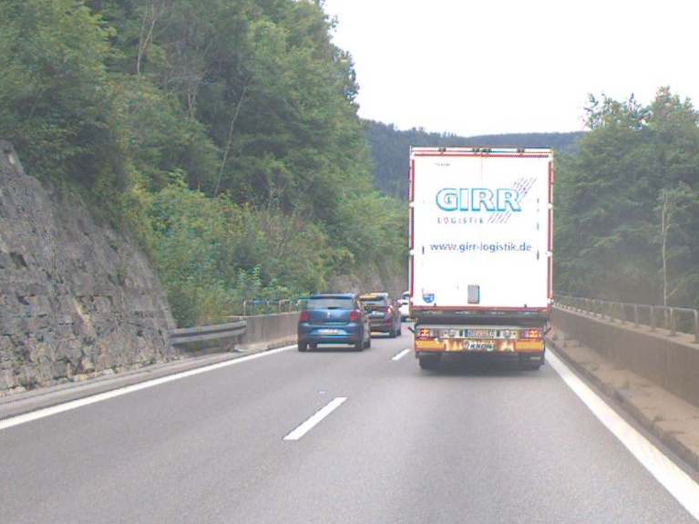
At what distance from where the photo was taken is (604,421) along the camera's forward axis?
1733cm

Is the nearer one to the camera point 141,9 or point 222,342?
point 222,342

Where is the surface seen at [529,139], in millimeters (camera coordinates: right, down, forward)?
(3101, -2017, 25337)

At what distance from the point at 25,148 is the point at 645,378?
38.8ft

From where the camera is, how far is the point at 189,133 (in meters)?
77.9

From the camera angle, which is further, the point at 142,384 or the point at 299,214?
the point at 299,214

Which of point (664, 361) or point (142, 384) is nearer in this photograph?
point (664, 361)

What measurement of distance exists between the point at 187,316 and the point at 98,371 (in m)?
8.51

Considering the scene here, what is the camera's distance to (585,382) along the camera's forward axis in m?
24.8

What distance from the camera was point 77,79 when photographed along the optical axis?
93.1ft

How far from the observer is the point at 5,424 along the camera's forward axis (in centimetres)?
1679

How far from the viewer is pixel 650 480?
39.3 ft

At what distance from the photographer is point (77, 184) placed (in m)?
29.5

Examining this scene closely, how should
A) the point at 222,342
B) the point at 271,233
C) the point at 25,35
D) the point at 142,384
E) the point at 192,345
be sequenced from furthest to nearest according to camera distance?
1. the point at 271,233
2. the point at 222,342
3. the point at 192,345
4. the point at 25,35
5. the point at 142,384

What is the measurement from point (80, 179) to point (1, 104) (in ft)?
17.2

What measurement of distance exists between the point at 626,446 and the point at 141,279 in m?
18.8

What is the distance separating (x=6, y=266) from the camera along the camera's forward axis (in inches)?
911

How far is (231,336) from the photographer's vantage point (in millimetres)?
37299

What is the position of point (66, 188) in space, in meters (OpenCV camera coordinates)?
(-5.26, -1.32, 28.13)

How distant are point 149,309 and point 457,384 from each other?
30.3 ft

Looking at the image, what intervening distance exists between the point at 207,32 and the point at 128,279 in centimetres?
4982

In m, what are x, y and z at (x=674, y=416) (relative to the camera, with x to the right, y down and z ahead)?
(3.68, 1.68, 16.41)

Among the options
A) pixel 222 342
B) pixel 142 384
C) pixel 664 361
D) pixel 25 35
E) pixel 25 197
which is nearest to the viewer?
pixel 664 361
